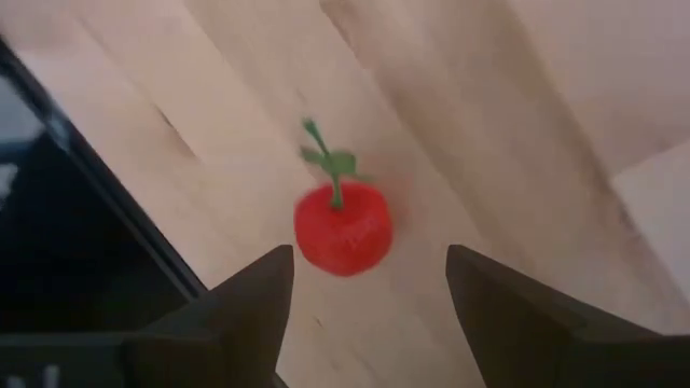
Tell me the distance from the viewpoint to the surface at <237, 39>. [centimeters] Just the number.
15.4
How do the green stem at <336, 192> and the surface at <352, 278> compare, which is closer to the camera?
green stem at <336, 192>
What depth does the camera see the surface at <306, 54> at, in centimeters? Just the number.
14.7
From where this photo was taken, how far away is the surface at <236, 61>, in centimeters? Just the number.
15.9
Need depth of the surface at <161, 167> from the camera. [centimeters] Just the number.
19.8
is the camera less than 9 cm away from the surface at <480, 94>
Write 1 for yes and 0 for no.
0
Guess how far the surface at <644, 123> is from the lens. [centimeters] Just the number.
11.8
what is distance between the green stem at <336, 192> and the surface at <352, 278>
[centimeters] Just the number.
6.5
